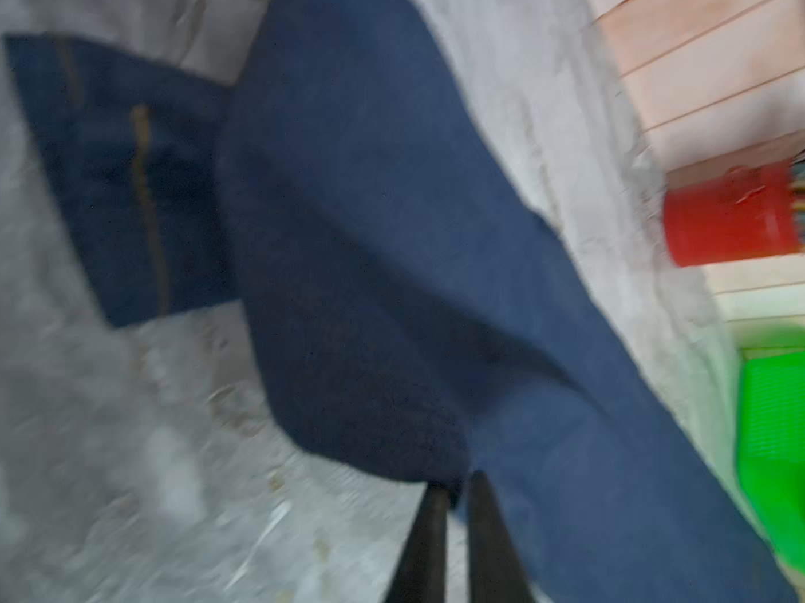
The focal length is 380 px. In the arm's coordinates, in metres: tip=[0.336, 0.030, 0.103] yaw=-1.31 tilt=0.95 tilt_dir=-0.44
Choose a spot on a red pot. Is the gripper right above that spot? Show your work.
Red pot: pixel (727, 216)
Where the gripper would land: (453, 498)
Offset right in the picture: about 0.393 m
Offset up in the picture: about 0.165 m
Picture right, in the arm's axes = (cos(yaw), sin(yaw)) = (cos(-1.31), sin(-1.31)) = (0.258, -0.966)
Picture up, in the arm's axes = (-sin(yaw), cos(yaw)) = (0.966, 0.258)
Move = offset right * picture right + offset up * picture up = 0.393 * (0.258, -0.966) + 0.165 * (0.966, 0.258) = (0.261, -0.337) m
Target = tip + move = (0.336, 0.030) + (0.261, -0.337) = (0.597, -0.307) m
Length of the move = sqrt(0.261^2 + (-0.337)^2) = 0.426 m
Lined up (within 0.02 m)? 0.426 >= 0.02, so no
